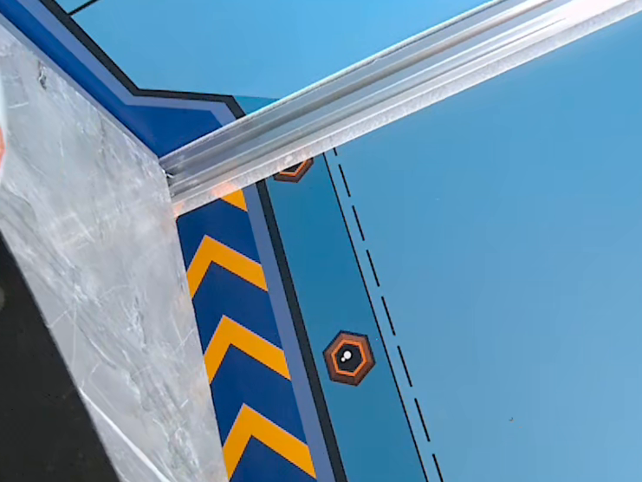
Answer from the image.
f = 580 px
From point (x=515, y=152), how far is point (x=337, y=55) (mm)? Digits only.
181
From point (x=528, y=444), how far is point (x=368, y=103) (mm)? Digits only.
316
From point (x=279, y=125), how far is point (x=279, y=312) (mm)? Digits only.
169
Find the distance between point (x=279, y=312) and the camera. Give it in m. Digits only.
0.545
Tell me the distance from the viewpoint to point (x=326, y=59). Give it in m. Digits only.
0.549
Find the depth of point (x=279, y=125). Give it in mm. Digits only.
574
